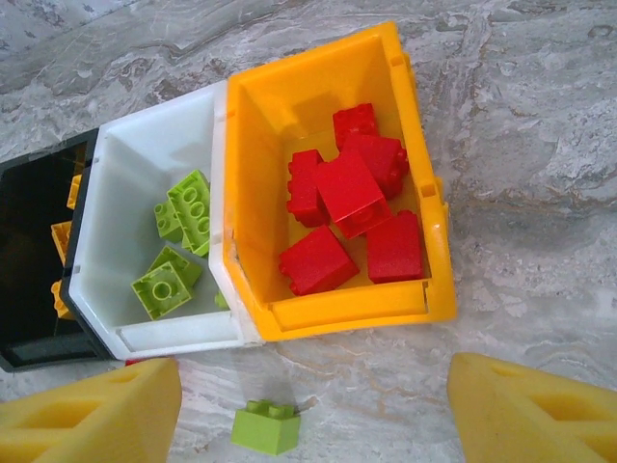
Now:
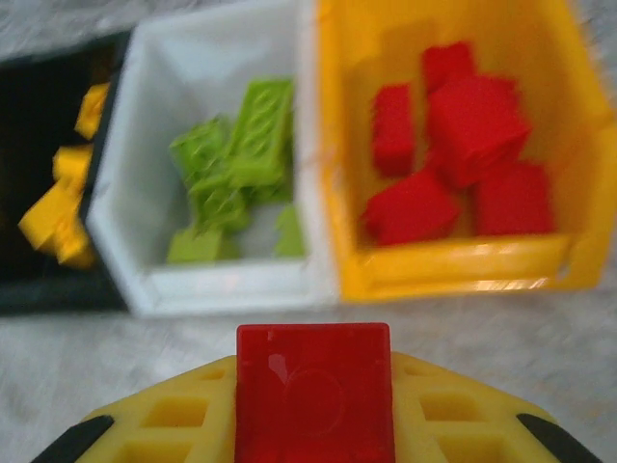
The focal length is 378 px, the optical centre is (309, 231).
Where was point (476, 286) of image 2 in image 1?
[363, 324]
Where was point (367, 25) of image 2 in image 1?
[277, 104]
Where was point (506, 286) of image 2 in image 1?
[388, 322]
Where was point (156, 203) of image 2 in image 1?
[128, 267]
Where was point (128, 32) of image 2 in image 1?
[93, 133]
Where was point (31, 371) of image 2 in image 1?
hidden
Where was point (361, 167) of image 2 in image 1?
[290, 219]
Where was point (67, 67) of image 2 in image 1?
[53, 162]
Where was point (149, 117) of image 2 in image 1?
[116, 199]
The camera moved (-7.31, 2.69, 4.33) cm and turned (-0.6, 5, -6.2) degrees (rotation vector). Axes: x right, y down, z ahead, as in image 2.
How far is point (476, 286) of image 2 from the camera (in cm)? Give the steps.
Same point in image 1: (363, 324)
Lens distortion: small
Corrected for the turn = (363, 324) rotated by (0.6, -5, 6.2) degrees = (320, 323)
Disparity in x = 320 - 476 = -156 px
Pixels from centre = 320 - 309 = 11 px
Depth = (focal length * move right - pixels from centre * move ahead) / disparity = (378 * (-7.31) - 11 * 4.33) / (-156) = (-2763.18 - 47.63) / (-156) = -2810.81 / (-156) = 18.0 cm
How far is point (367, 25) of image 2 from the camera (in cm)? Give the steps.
Same point in image 1: (277, 104)
Lens distortion: small
Corrected for the turn = (277, 104) rotated by (0.6, -5, 6.2) degrees = (258, 94)
Disparity in x = 258 - 367 = -109 px
Pixels from centre = 258 - 309 = -51 px
Depth = (focal length * move right - pixels from centre * move ahead) / disparity = (378 * (-7.31) - (-51) * 4.33) / (-109) = (-2763.18 - (-220.83)) / (-109) = -2542.35 / (-109) = 23.3 cm
